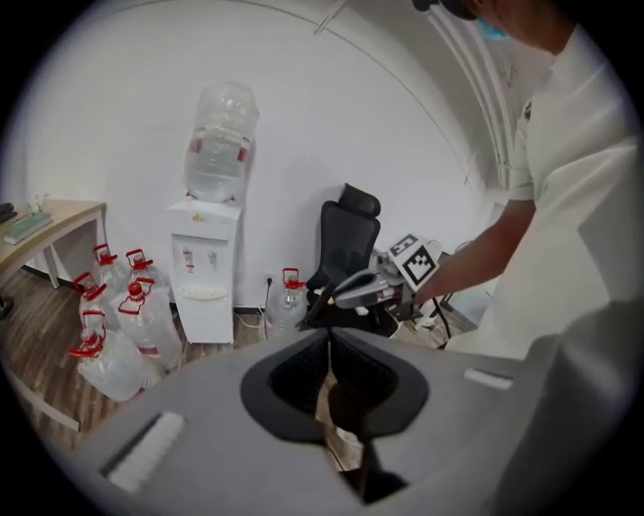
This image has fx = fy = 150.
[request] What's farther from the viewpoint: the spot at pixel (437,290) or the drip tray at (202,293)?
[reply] The drip tray at (202,293)
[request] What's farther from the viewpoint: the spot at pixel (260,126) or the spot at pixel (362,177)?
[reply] The spot at pixel (362,177)
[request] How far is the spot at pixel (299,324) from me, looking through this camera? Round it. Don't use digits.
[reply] Ninety-one centimetres
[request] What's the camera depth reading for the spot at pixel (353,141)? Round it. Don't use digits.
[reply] Eighty centimetres
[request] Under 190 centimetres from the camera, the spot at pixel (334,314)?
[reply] Yes
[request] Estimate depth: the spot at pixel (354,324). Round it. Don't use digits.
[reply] Eighty-one centimetres
